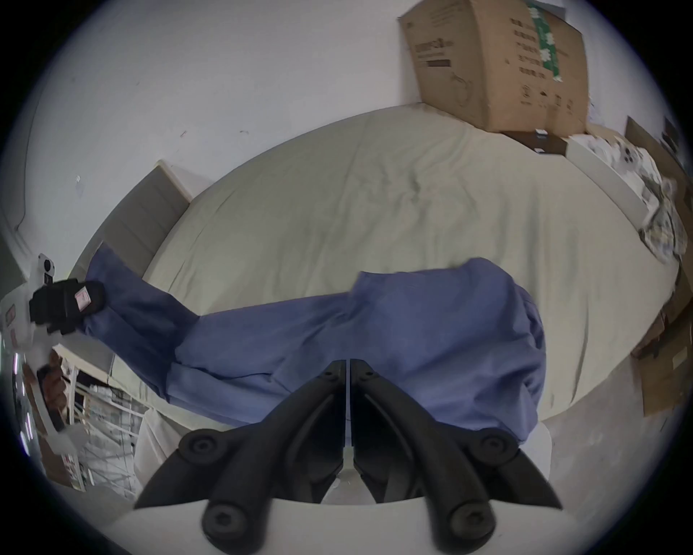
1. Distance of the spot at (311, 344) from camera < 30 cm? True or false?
true
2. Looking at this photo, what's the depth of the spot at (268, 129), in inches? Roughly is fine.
33 in
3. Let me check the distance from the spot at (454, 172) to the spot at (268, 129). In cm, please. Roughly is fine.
100 cm
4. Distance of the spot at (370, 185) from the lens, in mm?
352 mm
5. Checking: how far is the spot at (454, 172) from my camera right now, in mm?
307 mm
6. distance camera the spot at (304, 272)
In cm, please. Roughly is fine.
28 cm
